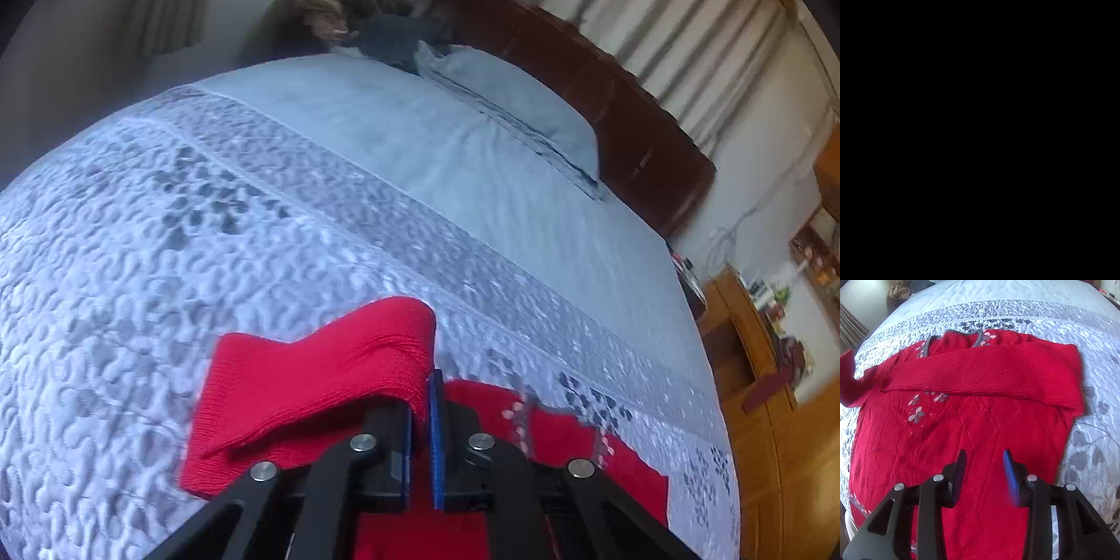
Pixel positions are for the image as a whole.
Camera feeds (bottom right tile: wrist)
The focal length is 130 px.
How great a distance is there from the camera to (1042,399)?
163mm

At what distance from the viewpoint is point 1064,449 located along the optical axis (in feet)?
0.45

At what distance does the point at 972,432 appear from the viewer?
173mm

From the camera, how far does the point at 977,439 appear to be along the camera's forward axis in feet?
0.55

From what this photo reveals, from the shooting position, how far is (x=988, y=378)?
0.19m

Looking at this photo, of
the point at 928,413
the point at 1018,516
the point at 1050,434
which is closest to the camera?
the point at 1018,516

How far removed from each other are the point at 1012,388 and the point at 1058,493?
14.4 cm

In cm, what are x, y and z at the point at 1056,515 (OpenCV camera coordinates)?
(8.9, 11.2, 10.7)

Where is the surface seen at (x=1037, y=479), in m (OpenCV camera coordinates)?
(0.037, 0.038, 0.073)

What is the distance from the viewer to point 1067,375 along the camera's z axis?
0.494 feet

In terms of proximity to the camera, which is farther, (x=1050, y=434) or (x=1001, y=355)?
(x=1001, y=355)

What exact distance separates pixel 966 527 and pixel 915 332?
52.2 centimetres

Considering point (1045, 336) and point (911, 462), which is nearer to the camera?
point (911, 462)

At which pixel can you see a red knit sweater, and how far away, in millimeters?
[946,435], 181 millimeters

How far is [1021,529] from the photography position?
11.0cm

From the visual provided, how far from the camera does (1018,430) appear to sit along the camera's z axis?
0.16 meters

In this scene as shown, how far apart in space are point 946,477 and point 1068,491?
0.08 metres

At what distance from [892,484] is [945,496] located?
0.557 feet
